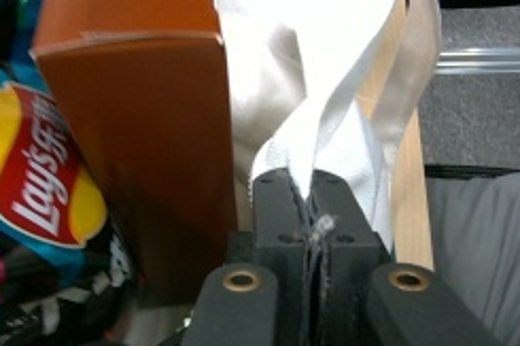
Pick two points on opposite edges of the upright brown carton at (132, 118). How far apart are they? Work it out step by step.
True size ≈ 4.6 cm
Opposite edges: (71, 129), (229, 103)
Size in pixels = √((229 − 71)² + (129 − 103)²) = 160 px
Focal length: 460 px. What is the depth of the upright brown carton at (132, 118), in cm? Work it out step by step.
Depth = focal length × true size / size in pixels = 460 × 4.6 / 160 = 13.2 cm
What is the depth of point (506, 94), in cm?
102.8
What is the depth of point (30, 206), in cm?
13.5
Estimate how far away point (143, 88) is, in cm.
12.6
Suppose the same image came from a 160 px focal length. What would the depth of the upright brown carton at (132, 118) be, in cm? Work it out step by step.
Depth = focal length × true size / size in pixels = 160 × 4.6 / 160 = 4.6 cm
